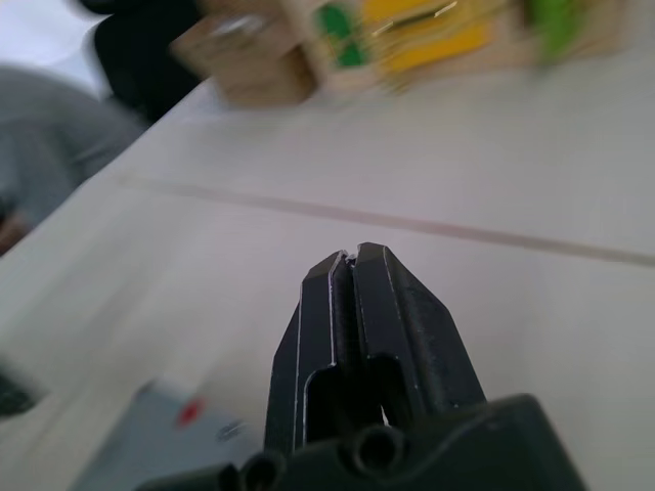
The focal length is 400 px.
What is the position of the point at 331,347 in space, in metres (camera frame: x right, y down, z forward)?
(0.000, 0.017, 0.065)

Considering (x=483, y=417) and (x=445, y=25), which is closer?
(x=483, y=417)

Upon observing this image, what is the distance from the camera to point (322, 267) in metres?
0.084

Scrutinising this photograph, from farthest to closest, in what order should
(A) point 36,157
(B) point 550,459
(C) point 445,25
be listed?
1. (A) point 36,157
2. (C) point 445,25
3. (B) point 550,459

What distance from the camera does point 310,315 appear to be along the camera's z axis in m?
0.072

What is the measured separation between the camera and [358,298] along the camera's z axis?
0.237 ft

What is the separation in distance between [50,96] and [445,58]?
846 millimetres

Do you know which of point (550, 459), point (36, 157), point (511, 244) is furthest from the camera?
point (36, 157)

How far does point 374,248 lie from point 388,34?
13.19 inches

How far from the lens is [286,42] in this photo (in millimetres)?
468

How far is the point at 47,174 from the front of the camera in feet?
2.776

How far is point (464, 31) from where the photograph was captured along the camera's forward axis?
0.337 metres

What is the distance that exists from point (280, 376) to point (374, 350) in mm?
17

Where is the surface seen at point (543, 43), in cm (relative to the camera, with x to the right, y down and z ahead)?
(18.0, -16.7, 33.0)

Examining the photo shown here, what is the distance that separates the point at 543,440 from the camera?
0.154ft

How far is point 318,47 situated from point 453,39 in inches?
5.73

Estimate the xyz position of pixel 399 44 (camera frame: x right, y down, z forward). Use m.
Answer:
(0.065, -0.180, 0.361)

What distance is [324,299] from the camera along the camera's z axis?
7.4cm

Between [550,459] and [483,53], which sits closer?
[550,459]

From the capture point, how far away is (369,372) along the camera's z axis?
2.52 inches

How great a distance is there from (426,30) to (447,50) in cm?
2.8

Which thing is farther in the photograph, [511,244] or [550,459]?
[511,244]
